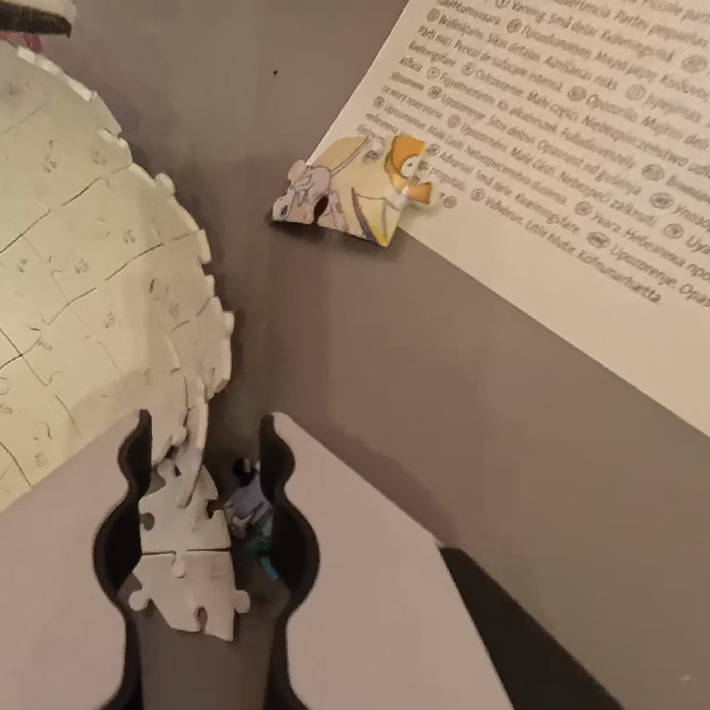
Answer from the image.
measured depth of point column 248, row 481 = 0.159 m
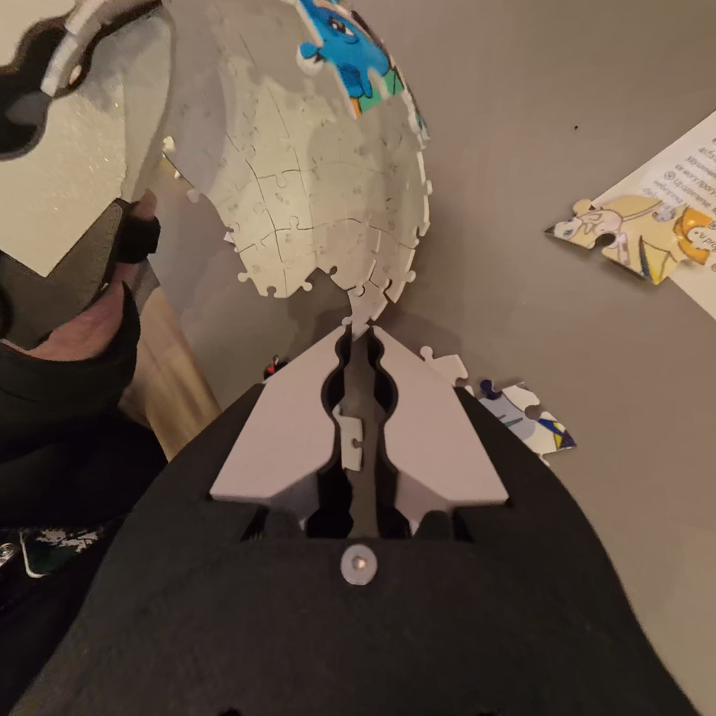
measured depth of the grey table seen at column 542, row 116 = 0.124 m
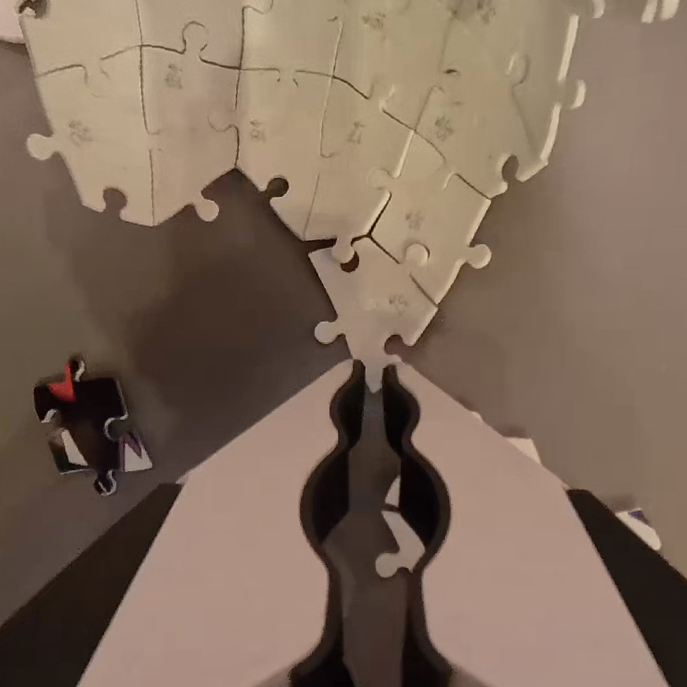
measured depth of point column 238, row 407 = 0.170 m
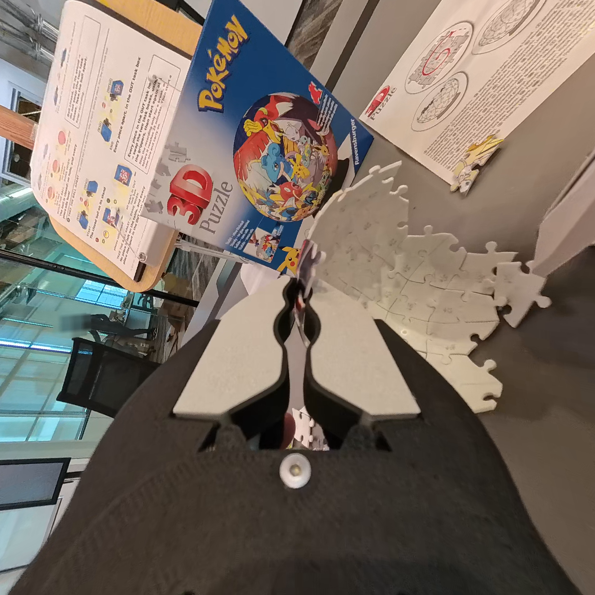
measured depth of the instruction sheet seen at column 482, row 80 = 0.201 m
